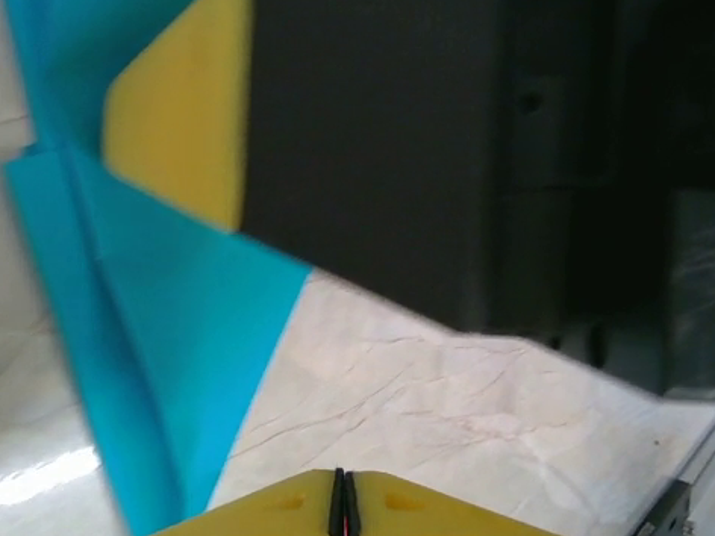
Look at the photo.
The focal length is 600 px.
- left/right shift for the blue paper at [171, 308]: left by 0.04 meters
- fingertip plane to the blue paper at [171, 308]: 0.04 meters
